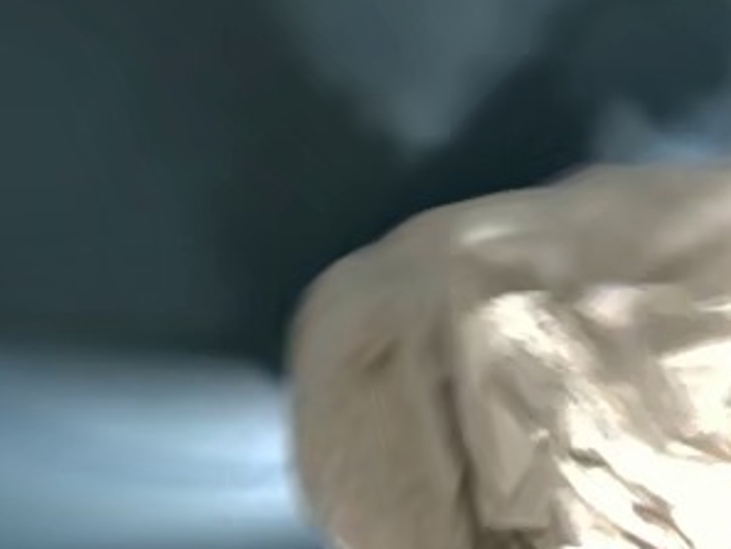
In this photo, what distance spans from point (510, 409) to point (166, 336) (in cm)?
4.7

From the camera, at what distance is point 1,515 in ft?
0.38

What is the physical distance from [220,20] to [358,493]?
0.06 meters

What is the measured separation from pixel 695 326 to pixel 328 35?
56mm

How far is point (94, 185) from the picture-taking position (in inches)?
4.15

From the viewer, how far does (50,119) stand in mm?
103

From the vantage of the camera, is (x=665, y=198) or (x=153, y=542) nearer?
(x=665, y=198)

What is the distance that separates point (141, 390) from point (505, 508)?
5.2 cm

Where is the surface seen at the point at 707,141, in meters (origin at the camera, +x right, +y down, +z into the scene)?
(0.048, -0.019, 0.107)

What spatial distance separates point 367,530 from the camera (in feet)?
0.32

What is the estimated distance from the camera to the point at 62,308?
10.9 centimetres

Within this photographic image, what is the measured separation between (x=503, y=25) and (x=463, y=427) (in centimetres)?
5.1

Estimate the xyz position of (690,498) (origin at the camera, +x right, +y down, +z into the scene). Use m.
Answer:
(0.035, 0.025, 0.082)

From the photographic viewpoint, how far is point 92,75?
10.2cm

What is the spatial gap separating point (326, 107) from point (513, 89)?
0.079 ft

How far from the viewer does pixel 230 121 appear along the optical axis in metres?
0.10

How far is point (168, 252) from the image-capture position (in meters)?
0.11

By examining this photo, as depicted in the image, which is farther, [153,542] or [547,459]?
[153,542]

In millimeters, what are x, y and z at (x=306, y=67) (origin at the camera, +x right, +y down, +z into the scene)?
(-6, -25, 102)

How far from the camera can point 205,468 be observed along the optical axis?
0.12 meters
